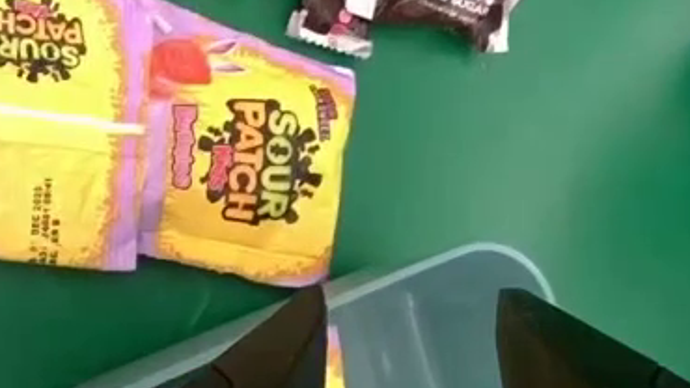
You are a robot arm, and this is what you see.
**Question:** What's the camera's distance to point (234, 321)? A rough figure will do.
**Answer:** In camera coordinates, point (234, 321) has a depth of 19 centimeters.

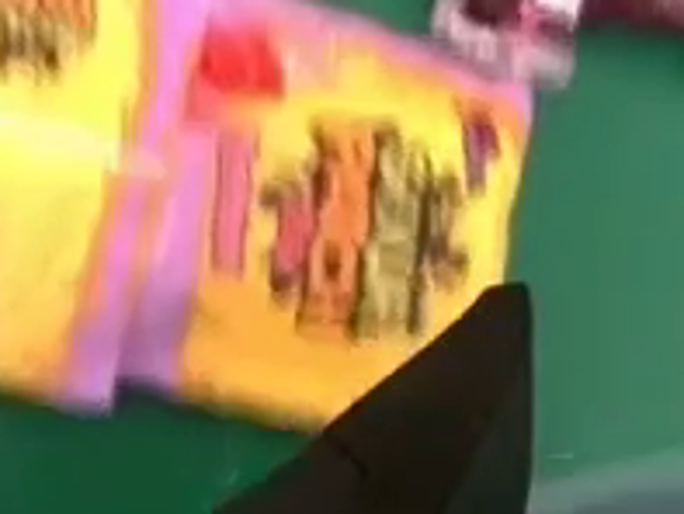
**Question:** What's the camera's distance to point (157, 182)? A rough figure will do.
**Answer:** In camera coordinates, point (157, 182) has a depth of 20 centimeters.

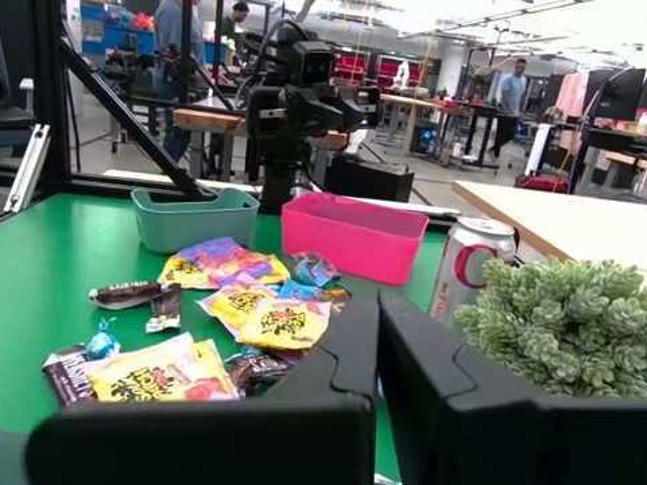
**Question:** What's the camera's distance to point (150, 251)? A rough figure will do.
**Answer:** In camera coordinates, point (150, 251) has a depth of 57 centimeters.

